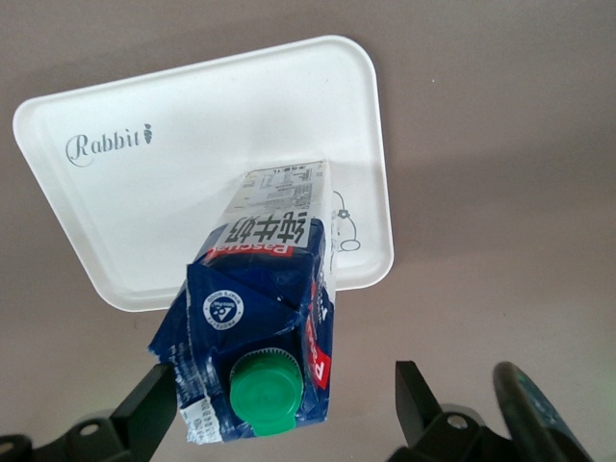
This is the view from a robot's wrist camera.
The tray at pixel 192,145 appears at a camera distance of 31.8cm.
The camera is separated from the green cap at pixel 263,389 by 15.3cm.
Ranking the point at 90,305 and the point at 512,185 by depth, the farther comes out as the point at 90,305.
The camera is separated from the point at 128,351 by 44.3cm.
The point at 467,115 appears at a camera distance of 29.4cm.
The distance between the camera and the point at 212,34 comes out to 28.2cm.
